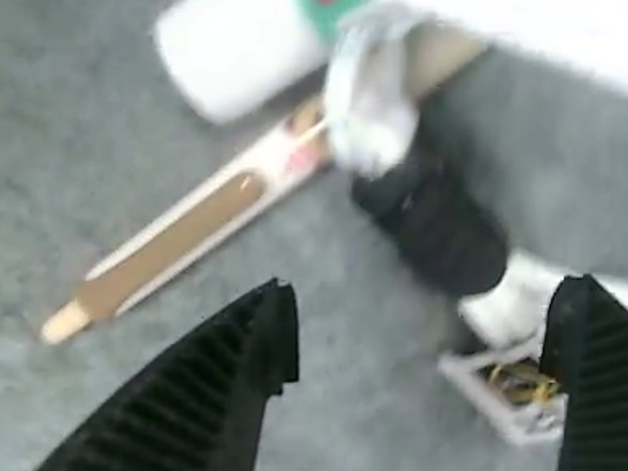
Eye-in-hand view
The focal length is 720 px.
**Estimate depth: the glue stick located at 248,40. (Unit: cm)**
11.7

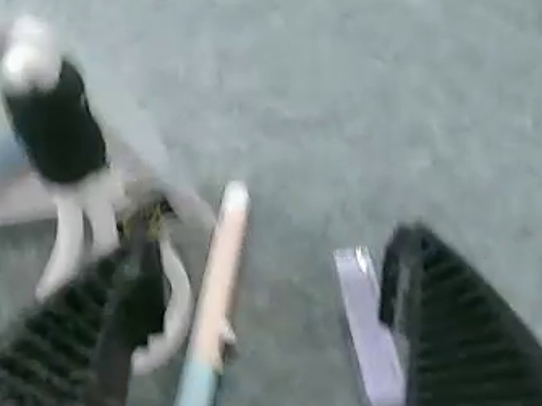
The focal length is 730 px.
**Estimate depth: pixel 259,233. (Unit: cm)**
32.0

